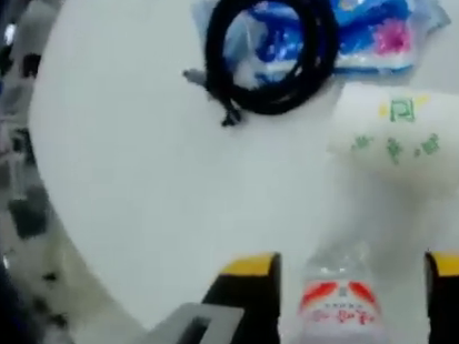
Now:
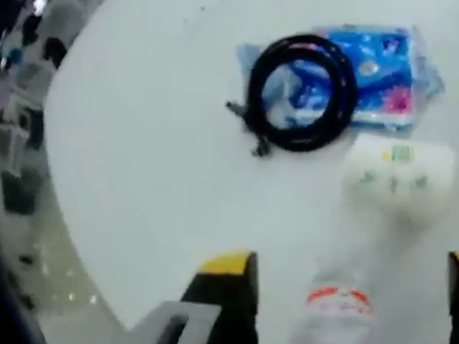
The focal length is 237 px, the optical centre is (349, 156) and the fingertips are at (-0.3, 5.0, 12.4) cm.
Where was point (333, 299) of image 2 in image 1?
[331, 302]
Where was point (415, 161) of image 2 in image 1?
[420, 117]
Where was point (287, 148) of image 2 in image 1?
[260, 112]
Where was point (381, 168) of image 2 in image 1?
[379, 128]
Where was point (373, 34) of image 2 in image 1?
out of view
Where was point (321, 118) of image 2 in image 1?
[296, 69]
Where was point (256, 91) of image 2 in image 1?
[216, 50]
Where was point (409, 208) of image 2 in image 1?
[417, 176]
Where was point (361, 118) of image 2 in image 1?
[347, 63]
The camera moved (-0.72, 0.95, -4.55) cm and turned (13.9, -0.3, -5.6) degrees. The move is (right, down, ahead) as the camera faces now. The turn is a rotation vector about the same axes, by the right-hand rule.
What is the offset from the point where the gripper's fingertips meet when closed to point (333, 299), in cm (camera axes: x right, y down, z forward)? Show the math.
Same point in image 1: (331, 302)
Lens distortion: noticeable, but triangulation still works here
Corrected for the turn = (331, 302) rotated by (-13.9, 0.3, 5.6) degrees = (308, 394)
Disparity in y = 394 - 299 = 95 px
Pixels from centre = 394 - 156 = 238 px
Depth = (focal length · move down - pixels from centre · move ahead) / disparity = (237 · 0.95 - 238 · (-4.55)) / 95 = (225.15 - (-1082.9)) / 95 = 1308.05 / 95 = 13.8 cm
Right of the camera ≈ -1.0 cm
Down from the camera ≈ 9.6 cm
From the fingertips = (right, down, depth) - fingertips = (-1.0, 9.6, 13.8) - (-0.3, 5.0, 12.4) = (-0.7, 4.6, 1.4) cm
Between the fingers? no
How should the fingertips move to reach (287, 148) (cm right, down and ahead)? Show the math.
Same point in image 1: (260, 112)
Lens distortion: too large to triangulate
Estimated depth ≈ 22.2 cm
Right of the camera ≈ -6.0 cm
Down from the camera ≈ -0.8 cm
From the fingertips = (right, down, depth) - fingertips = (-6.0, -0.8, 22.2) - (-0.3, 5.0, 12.4) = (-5.7, -5.8, 9.8) cm
Between the fingers? no
